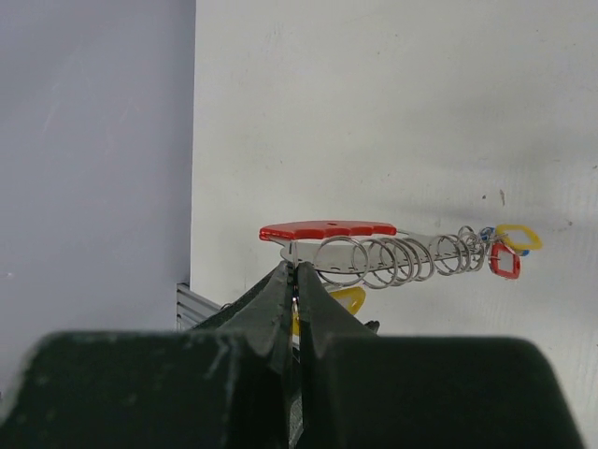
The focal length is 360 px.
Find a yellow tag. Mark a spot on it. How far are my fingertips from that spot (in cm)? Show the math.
Where the fingertips would meet: pixel (296, 270), depth ≈ 14.9 cm
Yellow tag: pixel (514, 240), depth ≈ 32.4 cm
Ahead = object depth - fingertip depth = 32.4 - 14.9 = 17.5 cm
Right of the fingertips ≈ 19.4 cm
Down from the fingertips ≈ -0.5 cm
Total distance = sqrt(ahead^2 + right^2 + down^2) = sqrt(17.5^2 + 19.4^2 + (-0.5)^2) = 26.1 cm
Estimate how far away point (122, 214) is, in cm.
74.5
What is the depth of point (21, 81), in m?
0.610
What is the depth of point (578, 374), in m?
0.297
